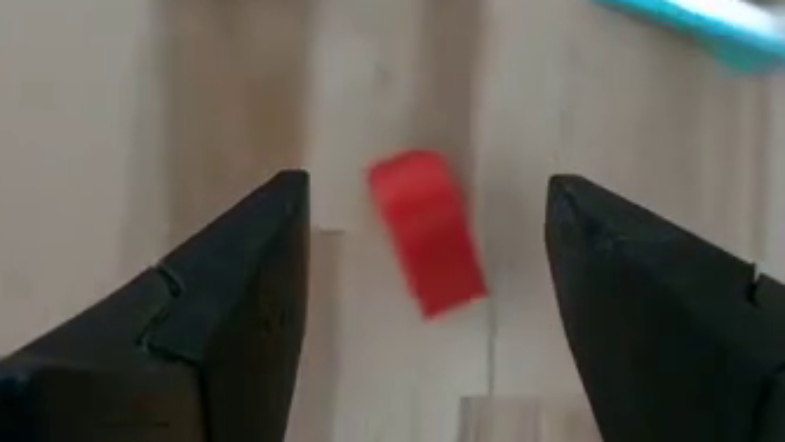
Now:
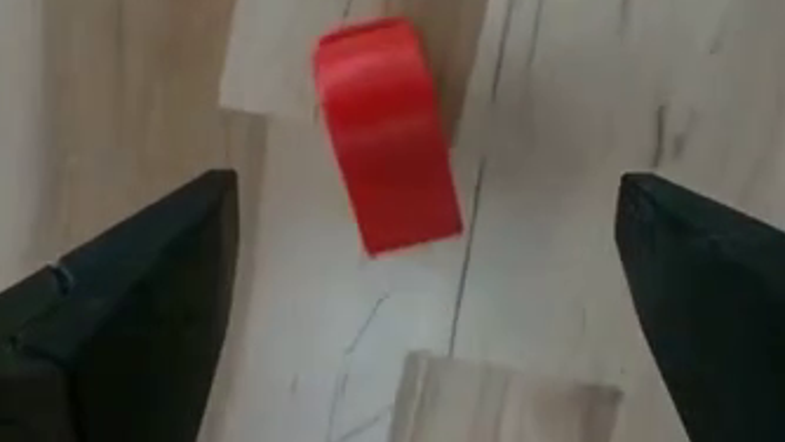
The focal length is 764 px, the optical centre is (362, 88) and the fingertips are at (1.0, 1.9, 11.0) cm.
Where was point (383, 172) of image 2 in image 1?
[427, 253]
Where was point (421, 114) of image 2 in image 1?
[450, 208]
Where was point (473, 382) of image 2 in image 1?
[513, 416]
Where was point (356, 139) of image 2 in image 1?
[406, 229]
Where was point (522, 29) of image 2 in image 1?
[504, 149]
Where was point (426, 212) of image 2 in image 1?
[462, 278]
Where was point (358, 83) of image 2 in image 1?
[403, 189]
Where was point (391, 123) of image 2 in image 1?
[431, 217]
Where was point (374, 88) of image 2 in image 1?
[417, 195]
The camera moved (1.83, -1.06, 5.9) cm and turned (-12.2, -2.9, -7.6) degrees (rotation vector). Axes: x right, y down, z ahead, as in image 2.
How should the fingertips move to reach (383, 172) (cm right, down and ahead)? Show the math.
In image 1: (427, 253)
Lens distortion: small
Without the rotation = (427, 253) rotated by (12.2, 2.9, 7.6) degrees = (453, 98)
Disparity in y = 98 - 172 = -74 px
Pixels from centre = 98 - 88 = 10 px
Depth = (focal length * move down - pixels from centre * move ahead) / disparity = (764 * (-1.06) - 10 * 5.9) / (-74) = (-809.84 - 59) / (-74) = -868.84 / (-74) = 11.7 cm
Right of the camera = (x - centre x) * depth / focal length = (383 - 362) * 11.7 / 764 = 0.3 cm
Down from the camera = (y - centre y) * depth / focal length = (172 - 88) * 11.7 / 764 = 1.3 cm
From the fingertips = (right, down, depth) - fingertips = (0.3, 1.3, 11.7) - (1.0, 1.9, 11.0) = (-0.7, -0.6, 0.7) cm
Between the fingers? maybe
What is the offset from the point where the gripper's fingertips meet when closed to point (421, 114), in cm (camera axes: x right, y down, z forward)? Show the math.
In image 1: (450, 208)
Lens distortion: small
Without the rotation = (450, 208) rotated by (12.2, 2.9, 7.6) degrees = (482, 58)
Disparity in x = 482 - 421 = 61 px
Pixels from centre = 482 - 362 = 120 px
Depth = (focal length * move right - pixels from centre * move ahead) / disparity = (764 * 1.83 - 120 * 5.9) / 61 = (1398.12 - 708) / 61 = 690.12 / 61 = 11.3 cm
Right of the camera = (x - centre x) * depth / focal length = (421 - 362) * 11.3 / 764 = 0.9 cm
Down from the camera = (y - centre y) * depth / focal length = (114 - 88) * 11.3 / 764 = 0.4 cm
From the fingertips = (right, down, depth) - fingertips = (0.9, 0.4, 11.3) - (1.0, 1.9, 11.0) = (-0.1, -1.5, 0.3) cm
Between the fingers? maybe
